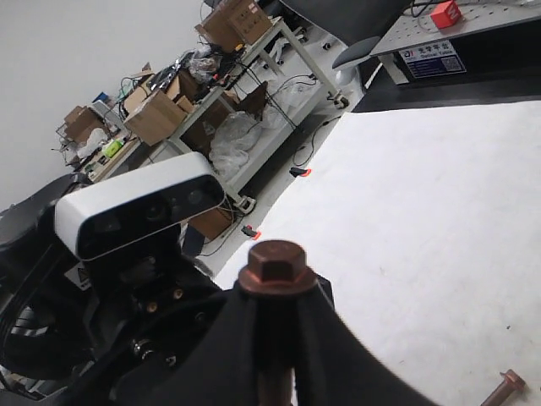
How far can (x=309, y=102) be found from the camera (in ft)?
8.452

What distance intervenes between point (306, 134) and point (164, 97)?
0.932 m

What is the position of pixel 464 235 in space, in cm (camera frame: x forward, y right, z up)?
(46.2, 21.1, -5.6)

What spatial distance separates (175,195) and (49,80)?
3624 millimetres

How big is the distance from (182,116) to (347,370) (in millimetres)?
2277

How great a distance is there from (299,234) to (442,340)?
1.010 ft

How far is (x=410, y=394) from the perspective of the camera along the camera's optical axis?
67 mm

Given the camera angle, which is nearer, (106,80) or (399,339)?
(399,339)

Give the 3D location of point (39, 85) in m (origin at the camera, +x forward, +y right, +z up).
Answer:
(3.255, -1.820, 0.772)

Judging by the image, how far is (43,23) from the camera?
3182 millimetres

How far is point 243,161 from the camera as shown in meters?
2.606

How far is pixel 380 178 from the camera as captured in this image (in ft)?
2.074

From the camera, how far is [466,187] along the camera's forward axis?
1.662ft

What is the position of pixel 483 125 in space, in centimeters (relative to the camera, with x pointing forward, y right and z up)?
(56.1, 28.1, 8.0)

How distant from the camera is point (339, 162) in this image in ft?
2.439

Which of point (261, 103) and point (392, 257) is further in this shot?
point (261, 103)

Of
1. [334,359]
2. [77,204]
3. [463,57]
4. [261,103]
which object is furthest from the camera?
[261,103]

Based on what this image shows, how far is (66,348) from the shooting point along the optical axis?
23.0cm

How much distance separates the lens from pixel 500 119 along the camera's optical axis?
1.794 ft

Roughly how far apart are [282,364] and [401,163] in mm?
558

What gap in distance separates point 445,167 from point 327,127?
201.0cm

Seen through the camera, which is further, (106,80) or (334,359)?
(106,80)

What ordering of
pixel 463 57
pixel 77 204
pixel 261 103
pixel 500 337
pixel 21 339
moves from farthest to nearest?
pixel 261 103, pixel 463 57, pixel 500 337, pixel 21 339, pixel 77 204
